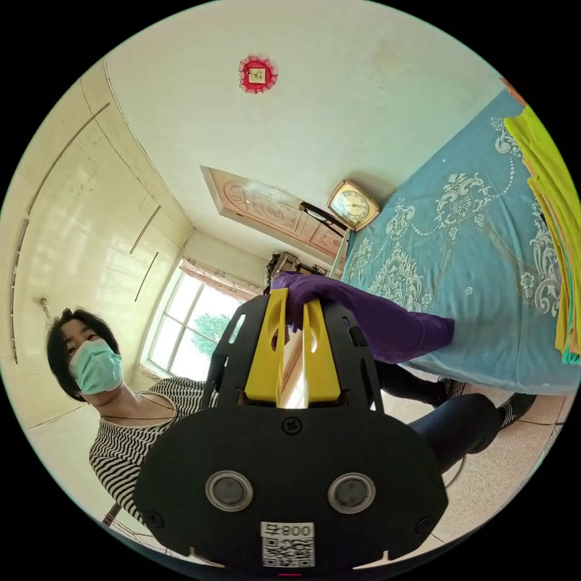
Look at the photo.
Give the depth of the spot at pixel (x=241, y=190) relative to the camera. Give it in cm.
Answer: Roughly 176.6 cm.
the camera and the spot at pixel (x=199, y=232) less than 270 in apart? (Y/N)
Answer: Y.
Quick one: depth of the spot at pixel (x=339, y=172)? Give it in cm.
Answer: Roughly 101.7 cm.
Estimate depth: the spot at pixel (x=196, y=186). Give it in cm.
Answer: Roughly 178.6 cm.
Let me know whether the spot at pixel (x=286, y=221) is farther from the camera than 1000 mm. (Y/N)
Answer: Y.
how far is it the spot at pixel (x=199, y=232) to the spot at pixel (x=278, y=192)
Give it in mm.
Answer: Roughly 2607 mm.
